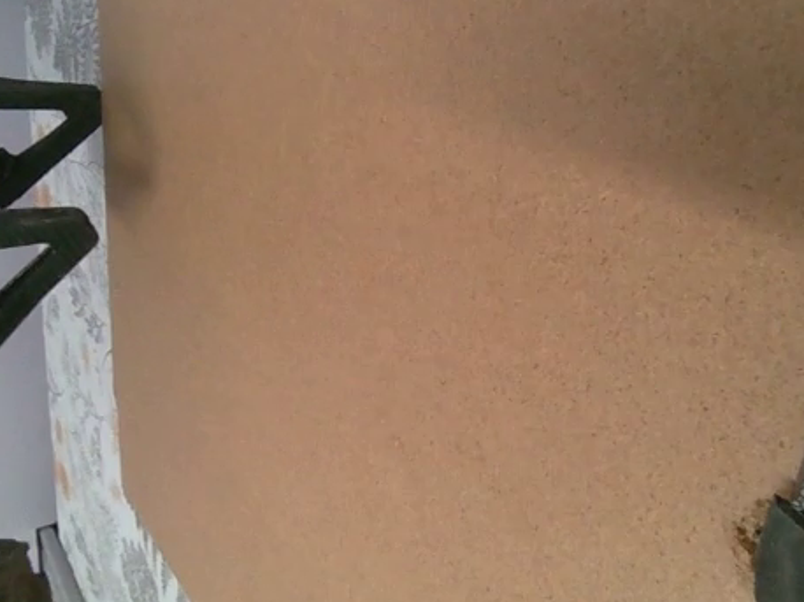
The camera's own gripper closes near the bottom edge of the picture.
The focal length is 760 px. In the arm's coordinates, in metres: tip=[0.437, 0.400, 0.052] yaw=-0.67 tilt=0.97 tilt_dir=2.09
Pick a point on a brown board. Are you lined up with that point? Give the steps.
Brown board: at (504, 111)
Spot straight below the gripper: (626, 500)
Offset right in the image ≈ -0.025 m
Offset up in the image ≈ 0.063 m
Image right, in the arm's axes = (cos(yaw), sin(yaw)) = (cos(-0.67), sin(-0.67)) = (0.784, -0.621)
Image up, in the arm's axes = (-sin(yaw), cos(yaw)) = (0.621, 0.784)
Move = offset right × image right + offset up × image up = -0.025 × (0.784, -0.621) + 0.063 × (0.621, 0.784) = (0.020, 0.065) m
New position = tip + move = (0.437, 0.400) + (0.020, 0.065) = (0.457, 0.465) m
Distance to move = √(0.020² + 0.065²) = 0.068 m
Lined up (within 0.02 m)? 0.068 ≥ 0.02, so no
